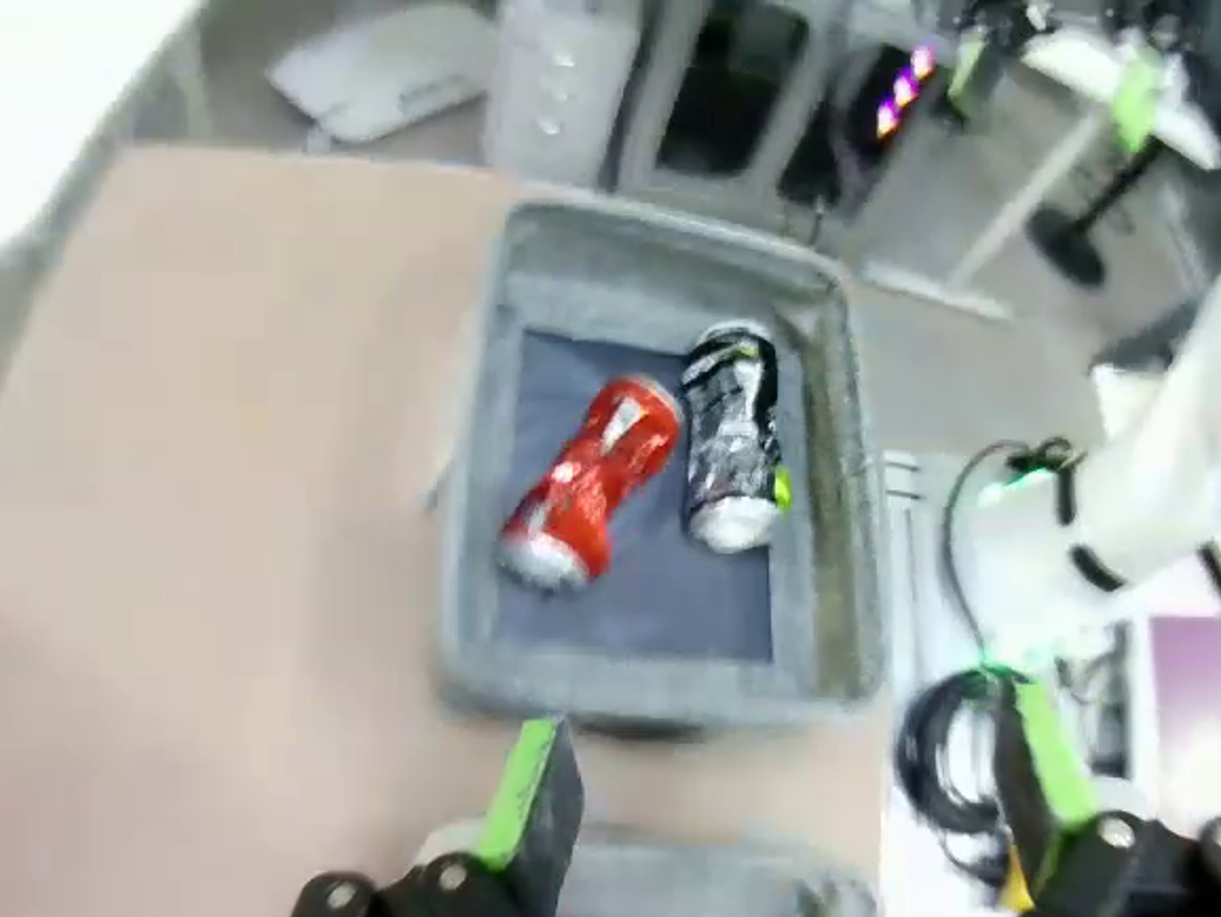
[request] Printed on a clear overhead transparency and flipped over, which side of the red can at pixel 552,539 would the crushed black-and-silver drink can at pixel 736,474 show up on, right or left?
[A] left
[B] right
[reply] A
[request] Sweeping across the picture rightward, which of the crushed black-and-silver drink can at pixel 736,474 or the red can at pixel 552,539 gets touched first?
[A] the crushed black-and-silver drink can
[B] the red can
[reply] B
